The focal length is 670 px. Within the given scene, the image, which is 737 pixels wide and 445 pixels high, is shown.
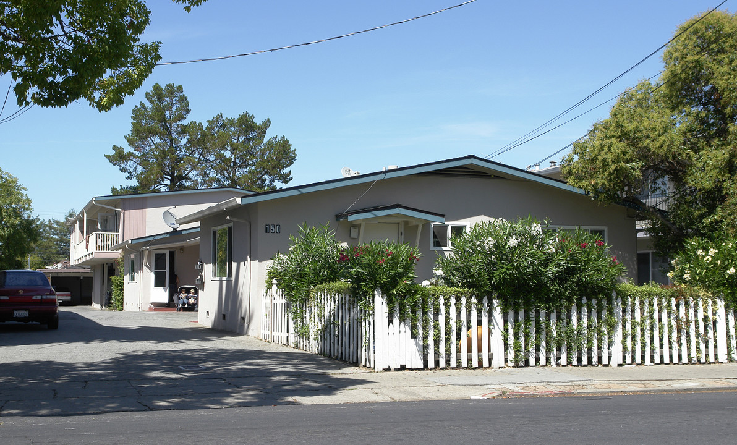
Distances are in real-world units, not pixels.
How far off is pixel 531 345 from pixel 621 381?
1618 millimetres

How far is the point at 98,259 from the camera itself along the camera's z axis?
118 feet

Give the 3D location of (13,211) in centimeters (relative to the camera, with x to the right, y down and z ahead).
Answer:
(-1969, -63, 3700)

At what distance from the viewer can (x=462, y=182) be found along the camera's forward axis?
56.1ft

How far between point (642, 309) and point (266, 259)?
7813 millimetres

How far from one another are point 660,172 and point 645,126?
4.72 feet

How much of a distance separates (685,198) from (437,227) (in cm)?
578

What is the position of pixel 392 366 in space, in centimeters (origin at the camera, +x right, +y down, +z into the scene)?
(37, 222, 1029)

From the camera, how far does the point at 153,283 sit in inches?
1101

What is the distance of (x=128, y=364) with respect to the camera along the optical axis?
1034 centimetres

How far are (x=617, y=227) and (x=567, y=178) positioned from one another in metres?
2.76

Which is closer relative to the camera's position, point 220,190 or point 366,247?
point 366,247

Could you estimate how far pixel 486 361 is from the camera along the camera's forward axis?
35.6 ft

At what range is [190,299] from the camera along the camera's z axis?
26828 millimetres

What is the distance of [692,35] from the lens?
15.9 metres

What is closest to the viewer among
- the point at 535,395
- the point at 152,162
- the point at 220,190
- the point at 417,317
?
the point at 535,395

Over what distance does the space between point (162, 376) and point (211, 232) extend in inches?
373

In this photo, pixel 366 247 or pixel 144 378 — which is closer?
pixel 144 378

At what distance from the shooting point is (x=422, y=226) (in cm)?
1655

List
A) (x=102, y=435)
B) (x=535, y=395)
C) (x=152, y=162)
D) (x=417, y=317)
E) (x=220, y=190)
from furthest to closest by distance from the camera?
(x=152, y=162) > (x=220, y=190) > (x=417, y=317) > (x=535, y=395) > (x=102, y=435)

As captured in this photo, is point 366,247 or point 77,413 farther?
point 366,247

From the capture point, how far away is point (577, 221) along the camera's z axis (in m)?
17.8

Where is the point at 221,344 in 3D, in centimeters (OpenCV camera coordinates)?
(-299, 247, 1352)
